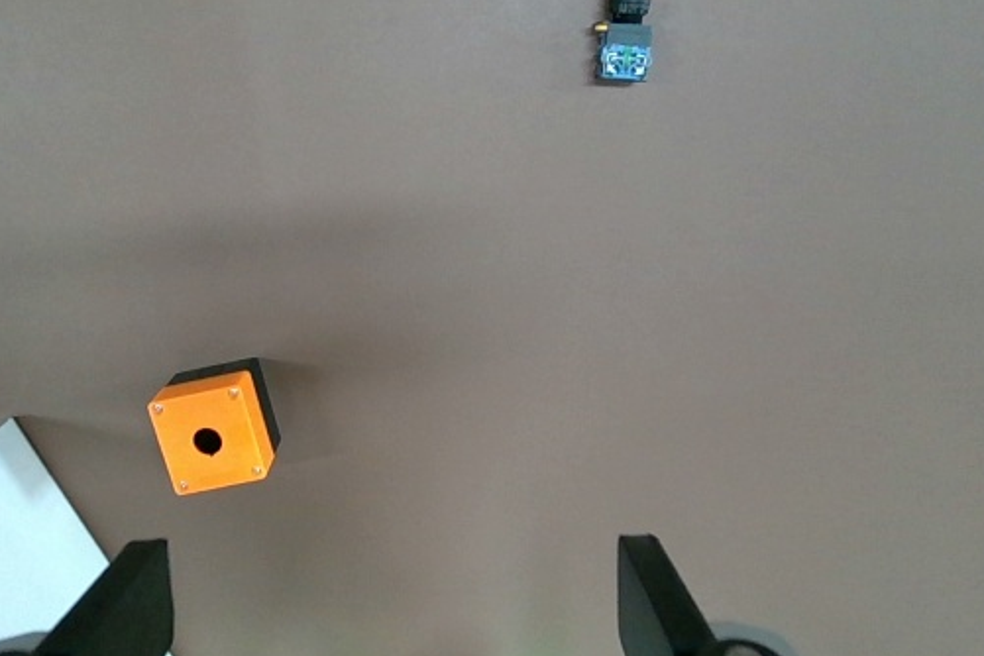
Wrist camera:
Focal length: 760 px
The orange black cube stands six centimetres high.
